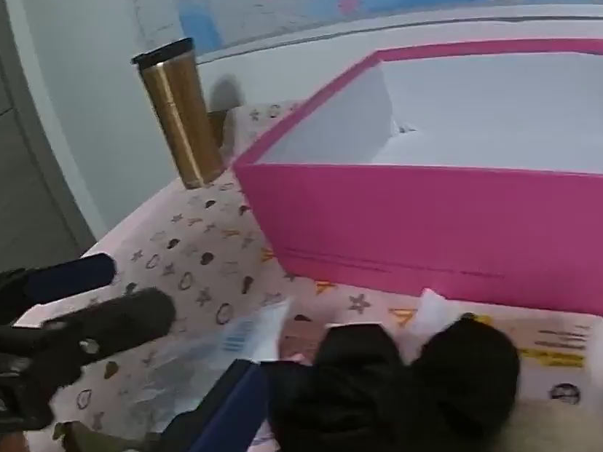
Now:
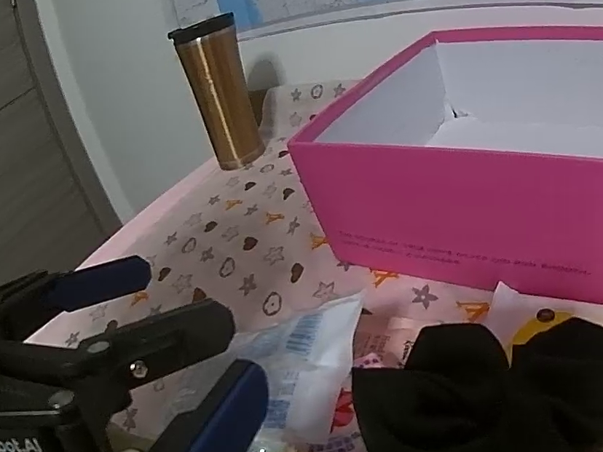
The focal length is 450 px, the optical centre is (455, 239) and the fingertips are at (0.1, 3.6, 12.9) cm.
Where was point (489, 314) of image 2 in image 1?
[415, 319]
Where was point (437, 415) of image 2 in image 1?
[336, 407]
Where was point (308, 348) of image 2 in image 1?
[241, 349]
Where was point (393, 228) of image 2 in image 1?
[335, 241]
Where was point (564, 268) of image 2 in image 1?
[484, 273]
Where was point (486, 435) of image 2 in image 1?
[379, 426]
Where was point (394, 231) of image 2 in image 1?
[335, 244]
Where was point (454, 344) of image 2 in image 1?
[355, 343]
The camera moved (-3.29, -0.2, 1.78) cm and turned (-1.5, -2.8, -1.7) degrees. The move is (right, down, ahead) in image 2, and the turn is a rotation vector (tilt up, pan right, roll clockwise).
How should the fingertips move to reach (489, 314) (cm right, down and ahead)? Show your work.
Same point in image 1: (415, 319)
Lens distortion: small
Corrected for the turn = (415, 319) rotated by (1.5, 2.8, 1.7) degrees = (435, 306)
Disparity in x = 435 - 489 = -54 px
Pixels from centre = 435 - 455 = -20 px
Depth = (focal length * move right - pixels from centre * move ahead) / disparity = (450 * (-3.29) - (-20) * 1.78) / (-54) = (-1480.5 - (-35.6)) / (-54) = -1444.9 / (-54) = 26.8 cm
Right of the camera = (x - centre x) * depth / focal length = (489 - 455) * 26.8 / 450 = 2.0 cm
Down from the camera = (y - centre y) * depth / focal length = (314 - 239) * 26.8 / 450 = 4.5 cm
Offset = (right, down, depth) - fingertips = (2.0, 4.5, 26.8) - (0.1, 3.6, 12.9) = (1.9, 0.9, 13.9) cm
If I closed now, would that point be between the fingertips? no
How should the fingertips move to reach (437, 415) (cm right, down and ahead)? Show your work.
Same point in image 1: (336, 407)
Lens distortion: too large to triangulate
Estimated depth ≈ 13.0 cm
Right of the camera ≈ -0.6 cm
Down from the camera ≈ 5.4 cm
Offset = (right, down, depth) - fingertips = (-0.6, 5.4, 13.0) - (0.1, 3.6, 12.9) = (-0.7, 1.8, 0.1) cm
If I closed now, would that point be between the fingertips? maybe
